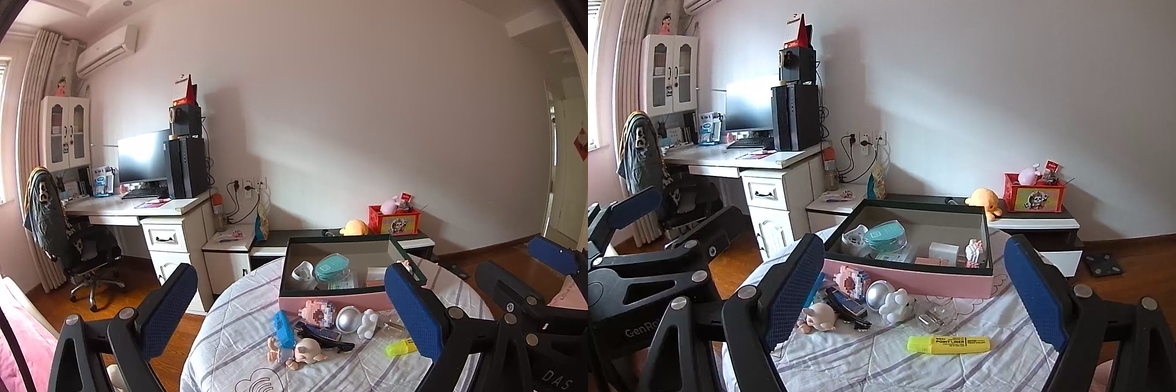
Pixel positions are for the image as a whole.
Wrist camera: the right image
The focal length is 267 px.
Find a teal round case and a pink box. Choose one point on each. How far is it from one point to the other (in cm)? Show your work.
Teal round case: pixel (885, 234), depth ≈ 44.1 cm
Pink box: pixel (909, 280), depth ≈ 37.8 cm
Difference across the image ≈ 7.0 cm
Depth difference = 44.1 - 37.8 = 6.3 cm
Distance = √(difference across the image² + depth difference²) = √(7.0² + 6.3²) = 9.4 cm
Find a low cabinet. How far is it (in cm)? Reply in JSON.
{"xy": [1030, 222], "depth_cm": 125.8}
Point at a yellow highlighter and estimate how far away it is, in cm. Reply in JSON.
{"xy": [948, 344], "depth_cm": 26.9}
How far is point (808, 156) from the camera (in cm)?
142.4
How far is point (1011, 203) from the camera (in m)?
1.37
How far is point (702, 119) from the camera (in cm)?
178.0
